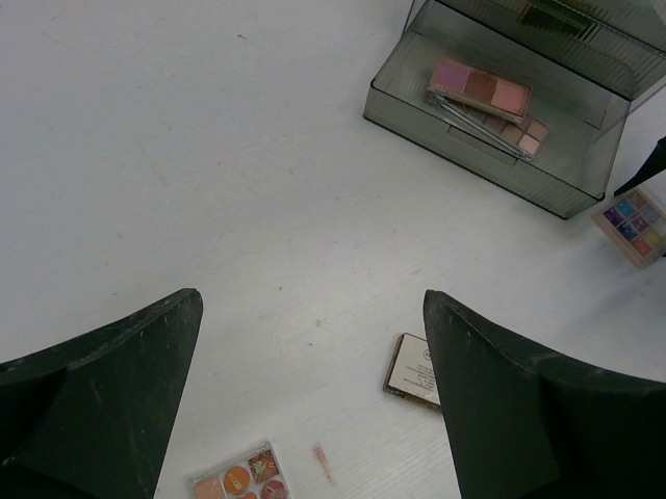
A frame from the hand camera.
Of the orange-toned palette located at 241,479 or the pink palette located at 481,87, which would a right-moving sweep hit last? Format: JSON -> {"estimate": "the pink palette"}
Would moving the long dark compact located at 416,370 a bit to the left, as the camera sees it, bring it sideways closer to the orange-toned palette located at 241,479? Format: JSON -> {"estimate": "yes"}
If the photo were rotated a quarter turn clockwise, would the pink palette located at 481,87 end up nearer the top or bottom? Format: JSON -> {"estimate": "bottom"}
